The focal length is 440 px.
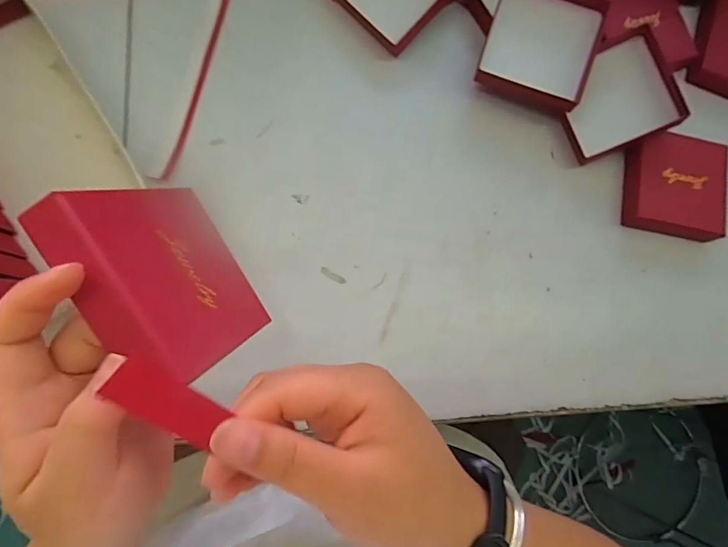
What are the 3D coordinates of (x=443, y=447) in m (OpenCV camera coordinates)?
(0.035, 0.077, 0.190)

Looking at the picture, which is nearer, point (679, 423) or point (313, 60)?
point (313, 60)

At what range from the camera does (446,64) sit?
39.7 cm

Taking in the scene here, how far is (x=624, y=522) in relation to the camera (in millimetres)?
1072

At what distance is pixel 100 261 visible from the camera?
175mm

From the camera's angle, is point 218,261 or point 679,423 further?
point 679,423

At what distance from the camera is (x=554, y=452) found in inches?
43.18

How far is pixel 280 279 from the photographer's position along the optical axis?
35.8 cm

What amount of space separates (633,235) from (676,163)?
0.239 ft

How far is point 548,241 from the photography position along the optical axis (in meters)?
0.382

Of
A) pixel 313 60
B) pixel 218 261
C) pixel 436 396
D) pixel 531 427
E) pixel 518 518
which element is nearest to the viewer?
pixel 518 518

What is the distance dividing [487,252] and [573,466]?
3.243 ft

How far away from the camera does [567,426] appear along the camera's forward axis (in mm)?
1094

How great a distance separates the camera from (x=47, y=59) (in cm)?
37.3

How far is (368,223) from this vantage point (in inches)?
14.78

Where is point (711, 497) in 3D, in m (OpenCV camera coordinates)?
(0.914, 0.587, 1.080)

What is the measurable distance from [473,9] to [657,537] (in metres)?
1.348

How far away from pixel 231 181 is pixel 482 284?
22.5 centimetres

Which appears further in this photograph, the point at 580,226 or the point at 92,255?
the point at 580,226

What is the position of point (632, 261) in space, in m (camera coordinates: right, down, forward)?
(0.245, -0.011, 0.386)

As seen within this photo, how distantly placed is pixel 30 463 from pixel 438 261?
0.947ft

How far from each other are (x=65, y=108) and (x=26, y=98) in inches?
1.17

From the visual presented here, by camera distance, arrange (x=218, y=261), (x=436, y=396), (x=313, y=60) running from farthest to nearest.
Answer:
1. (x=313, y=60)
2. (x=436, y=396)
3. (x=218, y=261)
